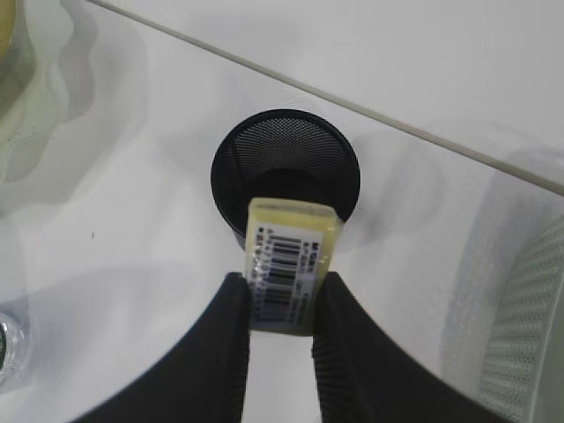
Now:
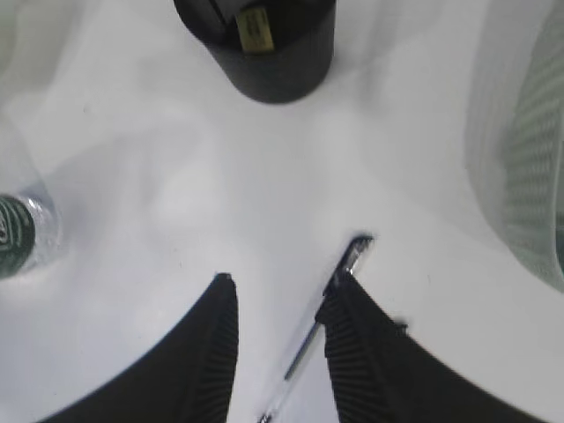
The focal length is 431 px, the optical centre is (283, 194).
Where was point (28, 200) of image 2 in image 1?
[5, 318]
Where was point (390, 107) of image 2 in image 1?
[380, 289]
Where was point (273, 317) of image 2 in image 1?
out of view
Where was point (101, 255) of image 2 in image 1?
[64, 390]
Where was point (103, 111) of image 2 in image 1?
[107, 240]
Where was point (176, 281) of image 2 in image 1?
out of view
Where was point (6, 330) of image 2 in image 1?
out of view
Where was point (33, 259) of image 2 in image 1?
out of view
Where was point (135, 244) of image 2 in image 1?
[102, 384]
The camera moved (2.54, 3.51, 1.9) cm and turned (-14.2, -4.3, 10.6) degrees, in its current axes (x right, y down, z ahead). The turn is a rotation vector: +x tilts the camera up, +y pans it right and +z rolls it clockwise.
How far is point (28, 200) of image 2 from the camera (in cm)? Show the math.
Match in image 1: (5, 318)
Lens distortion: small
With the camera's turn undone = (5, 318) rotated by (14.2, 4.3, -10.6) degrees = (76, 247)
Disparity in x = 76 - 28 = 48 px
Pixels from centre = 76 - 283 = -207 px
Depth = (focal length × move right - pixels from centre × move ahead) / disparity = (431 × 2.54 - (-207) × 1.9) / 48 = (1094.74 - (-393.3)) / 48 = 1488.04 / 48 = 31.0 cm
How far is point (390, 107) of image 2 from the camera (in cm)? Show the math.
Match in image 1: (380, 289)
Lens distortion: small
With the camera's turn undone = (380, 289) rotated by (14.2, 4.3, -10.6) degrees = (419, 160)
Disparity in y = 160 - 107 = 53 px
Pixels from centre = 160 - 194 = -34 px
Depth = (focal length × move down - pixels from centre × move ahead) / disparity = (431 × 3.51 - (-34) × 1.9) / 53 = (1512.81 - (-64.6)) / 53 = 1577.41 / 53 = 29.8 cm
